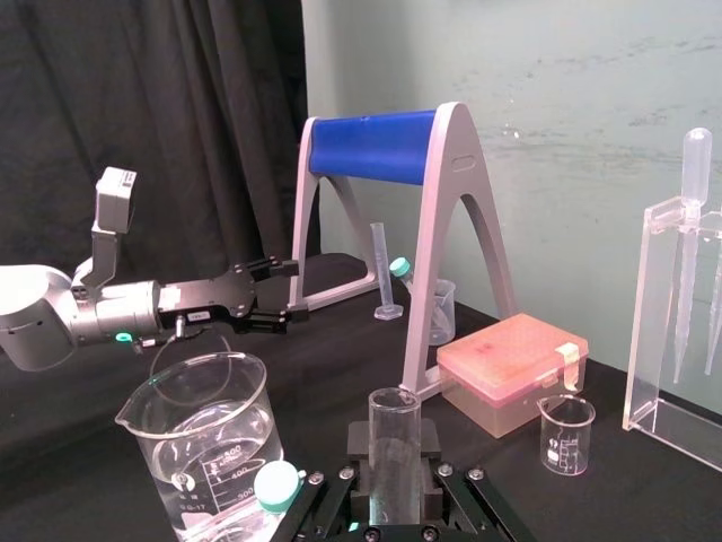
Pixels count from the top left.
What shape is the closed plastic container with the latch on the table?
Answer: It is a rectangular box.
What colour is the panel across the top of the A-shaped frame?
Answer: The panel is blue.
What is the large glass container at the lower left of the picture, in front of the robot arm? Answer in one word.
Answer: Beaker
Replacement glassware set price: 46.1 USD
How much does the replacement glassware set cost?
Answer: The replacement glassware set costs 46.1 USD.
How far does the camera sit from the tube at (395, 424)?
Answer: The distance between the lens and the tube at (395, 424) is 144 millimeters.
